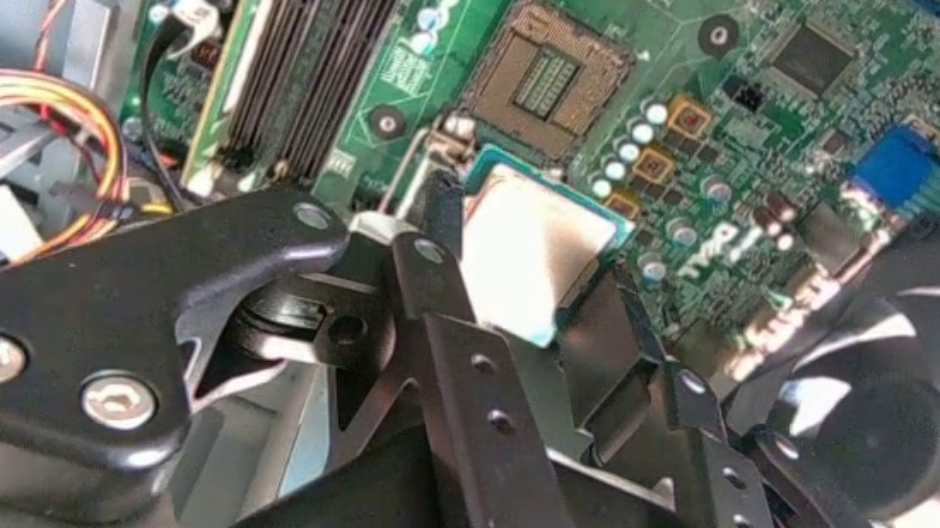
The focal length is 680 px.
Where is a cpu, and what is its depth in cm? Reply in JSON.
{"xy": [528, 248], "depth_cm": 14.9}
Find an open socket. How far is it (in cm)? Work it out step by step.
Position in the image: (547, 70)
Edge pixels: (512, 137), (579, 24)
Span in pixels = sqrt((579 - 512)**2 + (137 - 24)**2) = 131 px
Actual span ~ 4.0 cm
Depth = focal length * actual span / span in pixels = 680 * 4.0 / 131 = 20.8 cm
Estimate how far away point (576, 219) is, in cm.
14.6
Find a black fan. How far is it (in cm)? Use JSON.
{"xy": [884, 438], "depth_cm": 16.0}
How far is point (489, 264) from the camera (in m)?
0.150
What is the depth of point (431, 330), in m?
0.089
